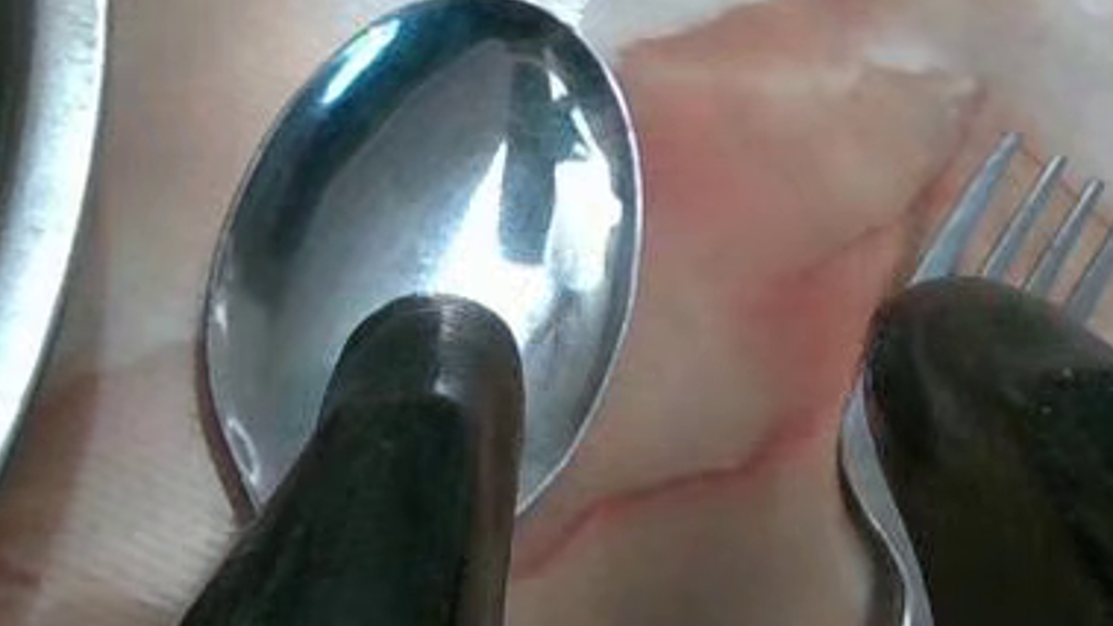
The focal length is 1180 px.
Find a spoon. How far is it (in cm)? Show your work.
Pixel: (456, 210)
Edges: (215, 251), (638, 251)
Size in the image = 638 - 215 = 423 px
Real size ~ 5.0 cm
Depth = focal length * real size / size in the image = 1180 * 5.0 / 423 = 13.9 cm
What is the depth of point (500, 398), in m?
0.095
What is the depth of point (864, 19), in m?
0.167
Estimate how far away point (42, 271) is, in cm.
8.3
